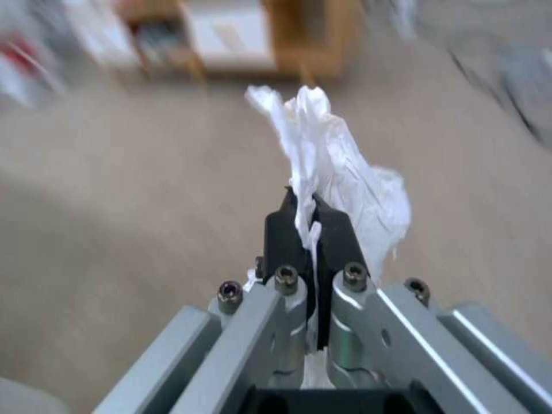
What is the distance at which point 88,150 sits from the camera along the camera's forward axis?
4.745ft

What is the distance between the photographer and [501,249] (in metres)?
0.639

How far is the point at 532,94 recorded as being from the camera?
0.993m

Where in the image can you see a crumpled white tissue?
(339, 167)

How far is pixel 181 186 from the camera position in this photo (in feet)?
3.465

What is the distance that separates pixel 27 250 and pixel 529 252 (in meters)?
1.465

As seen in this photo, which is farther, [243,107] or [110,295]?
[243,107]

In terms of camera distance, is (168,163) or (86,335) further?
(168,163)

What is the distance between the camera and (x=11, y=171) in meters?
1.445

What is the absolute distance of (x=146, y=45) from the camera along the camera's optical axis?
160.7cm

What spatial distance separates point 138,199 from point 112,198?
0.406 ft

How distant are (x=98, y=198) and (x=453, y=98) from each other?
1461mm

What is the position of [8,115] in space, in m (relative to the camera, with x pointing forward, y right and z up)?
(2.154, -2.107, 0.525)

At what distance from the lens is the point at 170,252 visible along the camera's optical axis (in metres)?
0.826

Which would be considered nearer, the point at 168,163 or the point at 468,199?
the point at 468,199

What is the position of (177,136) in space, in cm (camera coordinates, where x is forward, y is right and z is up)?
(135.9, -49.3, 25.5)

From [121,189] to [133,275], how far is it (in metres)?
0.446

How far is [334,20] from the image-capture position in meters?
0.959
